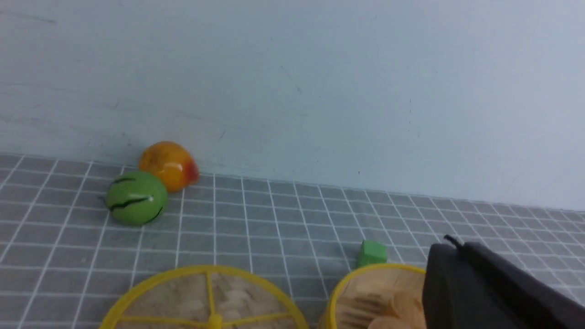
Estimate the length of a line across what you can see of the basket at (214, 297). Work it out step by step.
Real span ≈ 18.2 cm
Opposite edges: (122, 297), (288, 297)
Apparent span = 288 - 122 = 166 px
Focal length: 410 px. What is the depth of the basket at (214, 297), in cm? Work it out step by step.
Depth = focal length * real span / apparent span = 410 * 18.2 / 166 = 45.0 cm
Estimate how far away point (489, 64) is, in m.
0.692
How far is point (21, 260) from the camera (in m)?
0.470
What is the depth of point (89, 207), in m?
0.572
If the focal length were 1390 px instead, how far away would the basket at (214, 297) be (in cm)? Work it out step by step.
Depth = focal length * real span / apparent span = 1390 * 18.2 / 166 = 152.4 cm
